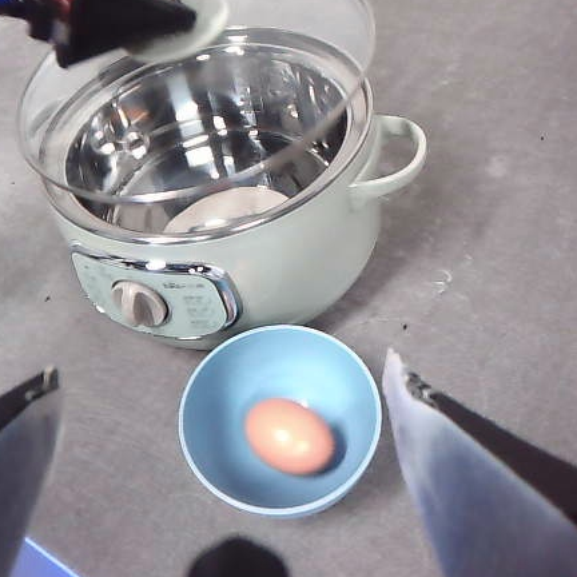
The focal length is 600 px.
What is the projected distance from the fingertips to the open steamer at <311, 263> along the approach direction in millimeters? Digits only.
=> 245
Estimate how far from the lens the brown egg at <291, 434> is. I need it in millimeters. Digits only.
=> 363
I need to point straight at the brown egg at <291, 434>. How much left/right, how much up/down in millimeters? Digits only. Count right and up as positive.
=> [39, -152]
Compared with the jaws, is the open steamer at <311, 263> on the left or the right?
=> right
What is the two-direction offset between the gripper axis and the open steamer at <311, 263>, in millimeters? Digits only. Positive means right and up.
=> [54, -65]
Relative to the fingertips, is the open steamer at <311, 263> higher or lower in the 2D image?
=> higher
